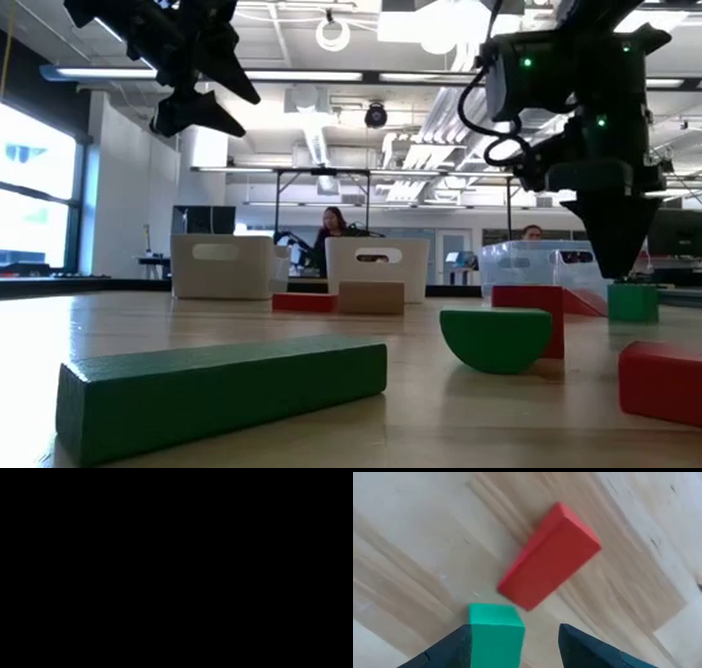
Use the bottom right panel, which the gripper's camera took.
**In the wrist view, how should the gripper be shifted to sit in line with the green cube near <495, 637>? Answer in m.**
Left: 0.012m and down: 0.008m.

**In this wrist-cam shot, is the red block near <549, 555> on the left or the right side of the fingers?
(A) right
(B) left**
(A)

**Is the red block near <549, 555> beyond where the jaws end up after a 0.05m advance along their pointing direction?
(A) No
(B) Yes**
(A)

**Along the approach axis, how far is the green cube near <495, 637> ahead of the jaws? Answer in m.**
0.008m.

